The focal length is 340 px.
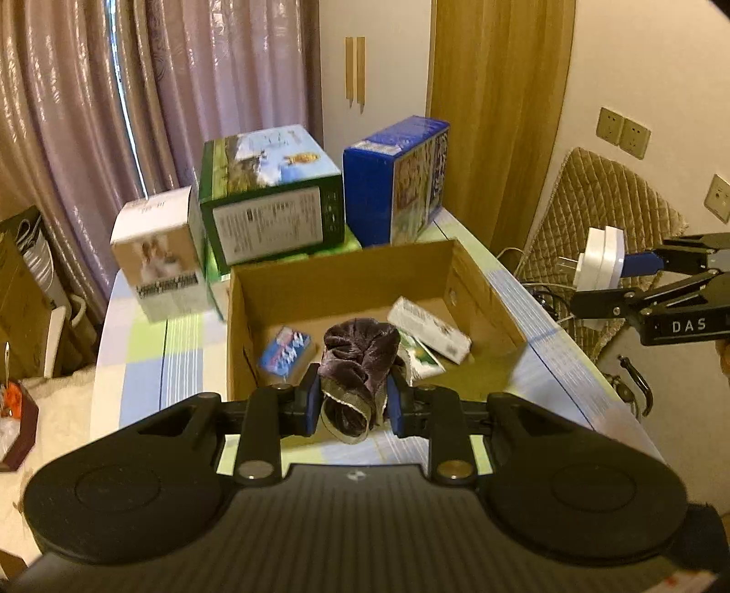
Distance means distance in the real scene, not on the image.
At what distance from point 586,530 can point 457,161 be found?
34.16 inches

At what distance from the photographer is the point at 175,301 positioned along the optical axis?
0.525m

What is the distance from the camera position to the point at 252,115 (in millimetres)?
1263

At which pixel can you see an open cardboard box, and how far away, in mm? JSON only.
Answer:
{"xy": [340, 274], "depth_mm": 498}

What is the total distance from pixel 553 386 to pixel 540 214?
0.782 m

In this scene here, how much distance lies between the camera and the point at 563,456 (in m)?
0.057

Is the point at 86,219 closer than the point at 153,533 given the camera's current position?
No

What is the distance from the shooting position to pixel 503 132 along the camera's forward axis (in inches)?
30.85

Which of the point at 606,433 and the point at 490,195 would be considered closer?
the point at 606,433

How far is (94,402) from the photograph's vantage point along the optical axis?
16.14 inches

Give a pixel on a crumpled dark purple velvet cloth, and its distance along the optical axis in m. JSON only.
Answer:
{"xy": [361, 365], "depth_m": 0.145}

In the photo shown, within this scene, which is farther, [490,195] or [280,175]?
[490,195]

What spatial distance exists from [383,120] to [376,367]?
899mm

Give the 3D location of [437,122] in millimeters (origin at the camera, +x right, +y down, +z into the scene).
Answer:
(174, -356, 651)

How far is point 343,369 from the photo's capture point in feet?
0.461

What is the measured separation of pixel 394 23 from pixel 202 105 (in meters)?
0.882

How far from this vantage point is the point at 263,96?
4.102ft

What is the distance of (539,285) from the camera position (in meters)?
1.020

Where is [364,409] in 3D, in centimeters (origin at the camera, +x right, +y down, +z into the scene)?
(0.4, 4.9, 13.2)
